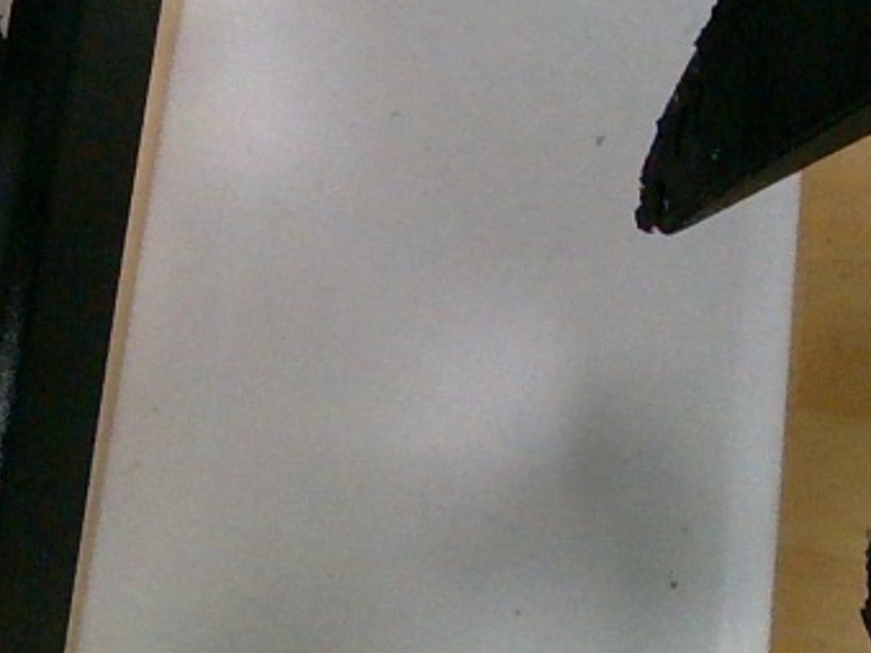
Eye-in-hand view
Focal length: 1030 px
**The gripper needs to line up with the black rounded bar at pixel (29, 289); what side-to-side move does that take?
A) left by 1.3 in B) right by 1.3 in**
A

